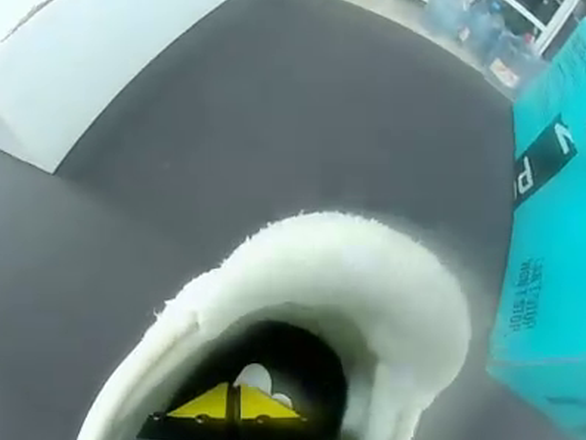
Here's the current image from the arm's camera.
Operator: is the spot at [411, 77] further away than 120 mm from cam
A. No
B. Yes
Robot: B. Yes
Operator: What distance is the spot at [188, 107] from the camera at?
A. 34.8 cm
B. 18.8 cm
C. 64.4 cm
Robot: B. 18.8 cm
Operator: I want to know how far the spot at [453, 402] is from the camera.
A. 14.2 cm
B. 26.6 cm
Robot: A. 14.2 cm
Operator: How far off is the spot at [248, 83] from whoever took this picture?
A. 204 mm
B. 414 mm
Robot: A. 204 mm
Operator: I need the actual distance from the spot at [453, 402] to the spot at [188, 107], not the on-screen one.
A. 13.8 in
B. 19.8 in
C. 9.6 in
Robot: C. 9.6 in
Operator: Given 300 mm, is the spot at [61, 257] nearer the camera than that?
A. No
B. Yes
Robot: B. Yes
